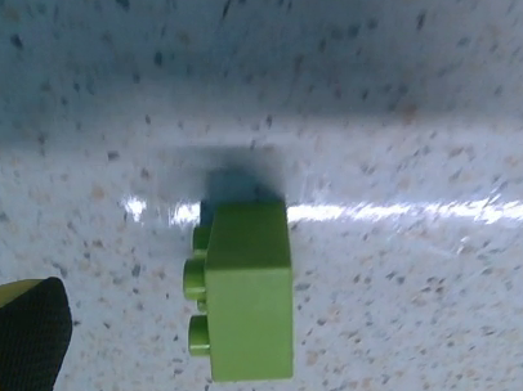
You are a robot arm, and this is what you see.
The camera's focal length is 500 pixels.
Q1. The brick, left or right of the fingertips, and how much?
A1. left: 0.6 inches

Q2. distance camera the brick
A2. 4.3 inches

